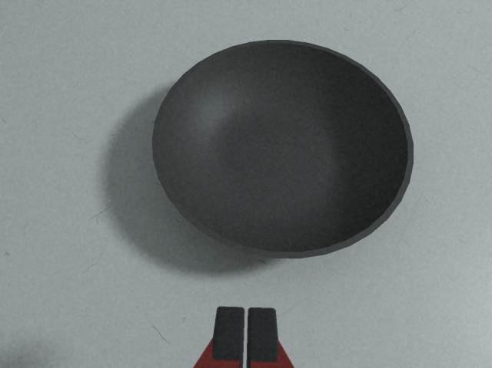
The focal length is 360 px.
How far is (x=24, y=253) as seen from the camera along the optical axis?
0.633 feet

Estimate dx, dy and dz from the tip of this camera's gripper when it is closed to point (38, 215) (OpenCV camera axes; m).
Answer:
(-0.117, -0.021, 0.103)

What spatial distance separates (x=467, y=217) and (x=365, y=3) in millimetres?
183

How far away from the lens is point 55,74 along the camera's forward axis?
0.25 m

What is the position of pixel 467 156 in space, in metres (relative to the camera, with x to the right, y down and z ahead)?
(0.135, -0.017, 0.221)

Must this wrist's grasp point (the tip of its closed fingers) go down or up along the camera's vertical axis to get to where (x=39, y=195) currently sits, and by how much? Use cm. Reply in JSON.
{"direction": "up", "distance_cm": 3.2}

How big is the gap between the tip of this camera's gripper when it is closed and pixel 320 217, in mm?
105

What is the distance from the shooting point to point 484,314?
0.18 m

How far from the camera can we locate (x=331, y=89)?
8.81 inches

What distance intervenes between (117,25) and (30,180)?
13.6 centimetres

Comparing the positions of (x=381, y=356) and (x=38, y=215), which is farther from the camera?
(x=38, y=215)

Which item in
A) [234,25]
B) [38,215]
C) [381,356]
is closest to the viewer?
[381,356]

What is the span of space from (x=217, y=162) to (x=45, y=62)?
0.493ft

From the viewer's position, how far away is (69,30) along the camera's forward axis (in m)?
0.27

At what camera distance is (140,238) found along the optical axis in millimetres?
197

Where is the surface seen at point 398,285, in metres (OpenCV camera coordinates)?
(0.079, 0.052, 0.186)

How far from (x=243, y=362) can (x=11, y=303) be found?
4.73 inches

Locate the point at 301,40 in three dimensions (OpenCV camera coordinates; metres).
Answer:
(0.040, -0.106, 0.265)

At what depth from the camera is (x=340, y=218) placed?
0.19 m

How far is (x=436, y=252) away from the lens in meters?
0.19

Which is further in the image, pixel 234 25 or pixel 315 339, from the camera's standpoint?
pixel 234 25

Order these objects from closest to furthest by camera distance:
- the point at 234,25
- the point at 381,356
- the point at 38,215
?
1. the point at 381,356
2. the point at 38,215
3. the point at 234,25

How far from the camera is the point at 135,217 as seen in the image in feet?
0.67

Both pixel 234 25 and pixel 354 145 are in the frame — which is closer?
pixel 354 145

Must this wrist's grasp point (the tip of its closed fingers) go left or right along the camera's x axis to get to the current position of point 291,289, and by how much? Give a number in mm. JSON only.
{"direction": "right", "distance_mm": 23}

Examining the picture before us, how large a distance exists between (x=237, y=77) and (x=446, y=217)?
0.483ft

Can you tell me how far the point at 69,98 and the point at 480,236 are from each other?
26.4cm
